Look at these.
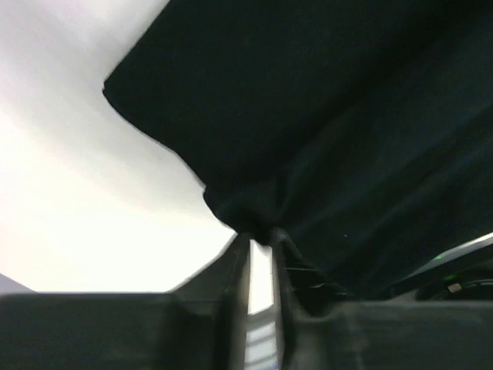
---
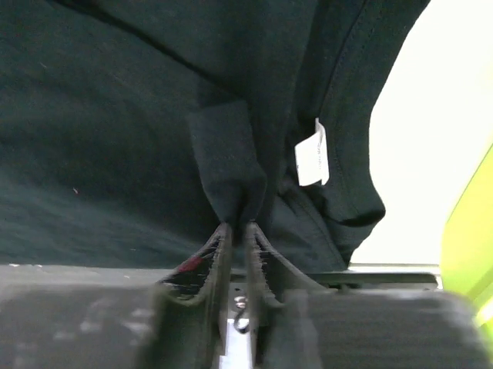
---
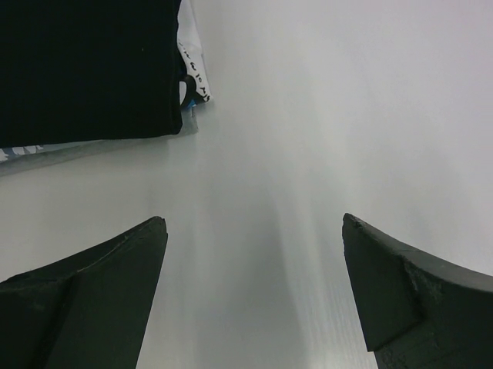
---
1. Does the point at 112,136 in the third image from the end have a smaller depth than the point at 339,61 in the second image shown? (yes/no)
No.
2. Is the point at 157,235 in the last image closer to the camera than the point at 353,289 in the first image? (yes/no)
Yes.
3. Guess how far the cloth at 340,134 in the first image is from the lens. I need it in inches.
6.6
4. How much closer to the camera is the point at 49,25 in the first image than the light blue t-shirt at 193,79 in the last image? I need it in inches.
3.3
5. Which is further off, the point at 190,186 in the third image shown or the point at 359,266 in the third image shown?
point at 190,186 in the third image shown
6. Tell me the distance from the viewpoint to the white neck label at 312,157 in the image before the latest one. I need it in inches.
6.7
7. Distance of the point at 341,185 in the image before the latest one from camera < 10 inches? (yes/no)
Yes.
